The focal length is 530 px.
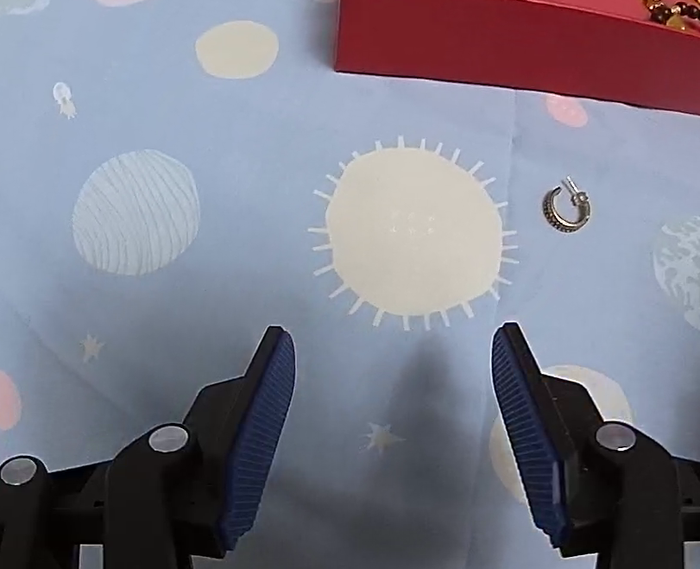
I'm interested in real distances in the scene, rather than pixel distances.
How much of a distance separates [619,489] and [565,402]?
0.025 m

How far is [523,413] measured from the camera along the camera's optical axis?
0.320ft

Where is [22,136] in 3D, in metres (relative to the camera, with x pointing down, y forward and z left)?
(-0.053, 0.177, 0.132)

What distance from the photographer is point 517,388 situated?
103 mm

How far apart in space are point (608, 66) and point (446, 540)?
18.2 centimetres

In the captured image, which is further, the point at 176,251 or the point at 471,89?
the point at 471,89

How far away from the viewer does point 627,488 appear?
68 mm

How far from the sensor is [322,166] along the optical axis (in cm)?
18.2

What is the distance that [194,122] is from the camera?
18.5cm

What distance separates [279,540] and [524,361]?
0.294 feet

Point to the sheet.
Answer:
[62, 190]

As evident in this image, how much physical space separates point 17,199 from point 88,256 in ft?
0.136

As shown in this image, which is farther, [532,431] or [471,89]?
[471,89]

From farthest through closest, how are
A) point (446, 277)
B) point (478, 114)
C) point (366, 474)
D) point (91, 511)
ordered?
point (478, 114) > point (446, 277) > point (366, 474) > point (91, 511)

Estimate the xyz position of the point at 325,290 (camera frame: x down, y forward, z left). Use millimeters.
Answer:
(2, 168, 8)

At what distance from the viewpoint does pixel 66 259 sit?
0.536ft

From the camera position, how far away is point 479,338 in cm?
16.5

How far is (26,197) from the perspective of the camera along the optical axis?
169 millimetres
